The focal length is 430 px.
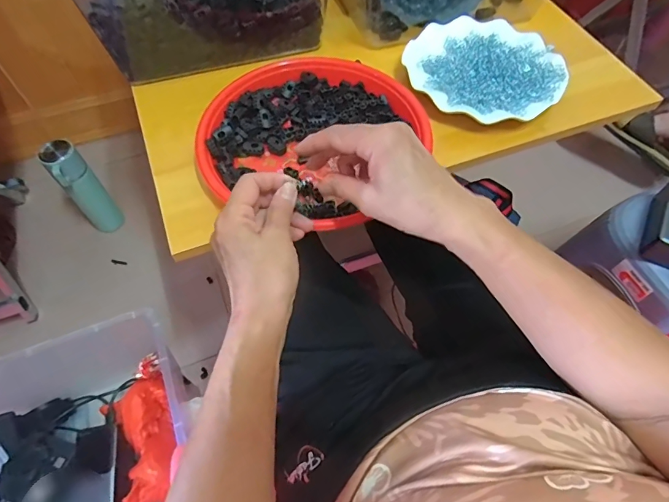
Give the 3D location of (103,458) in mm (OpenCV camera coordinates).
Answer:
(-284, 255, 524)

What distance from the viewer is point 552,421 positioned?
11.89 inches

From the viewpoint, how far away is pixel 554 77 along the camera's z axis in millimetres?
497

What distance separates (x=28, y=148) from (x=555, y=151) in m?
1.384

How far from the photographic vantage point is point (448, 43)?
1.794ft

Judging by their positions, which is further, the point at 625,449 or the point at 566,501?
the point at 625,449

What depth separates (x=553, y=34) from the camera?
588 mm

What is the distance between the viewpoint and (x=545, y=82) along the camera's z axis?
0.493 metres

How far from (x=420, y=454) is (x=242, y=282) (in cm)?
17.7

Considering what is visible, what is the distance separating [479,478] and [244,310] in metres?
0.190

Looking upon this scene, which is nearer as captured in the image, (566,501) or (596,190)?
(566,501)

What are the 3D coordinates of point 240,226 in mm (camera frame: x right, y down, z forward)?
(-70, -18, 318)

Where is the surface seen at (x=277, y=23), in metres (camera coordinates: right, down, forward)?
(-0.068, -0.270, 0.506)

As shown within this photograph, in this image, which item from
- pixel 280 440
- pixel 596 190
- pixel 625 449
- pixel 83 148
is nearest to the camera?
pixel 625 449

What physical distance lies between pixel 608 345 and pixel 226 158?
14.96 inches

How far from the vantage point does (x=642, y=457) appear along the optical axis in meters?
0.293

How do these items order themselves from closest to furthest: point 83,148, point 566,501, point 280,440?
point 566,501
point 280,440
point 83,148

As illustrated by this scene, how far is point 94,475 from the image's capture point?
20.51 inches

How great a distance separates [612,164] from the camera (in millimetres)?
1130

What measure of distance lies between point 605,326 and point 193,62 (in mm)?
512

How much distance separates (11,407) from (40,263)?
0.525 metres

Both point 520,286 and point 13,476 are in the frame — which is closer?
point 520,286

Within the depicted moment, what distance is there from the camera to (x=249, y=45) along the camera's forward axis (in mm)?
521
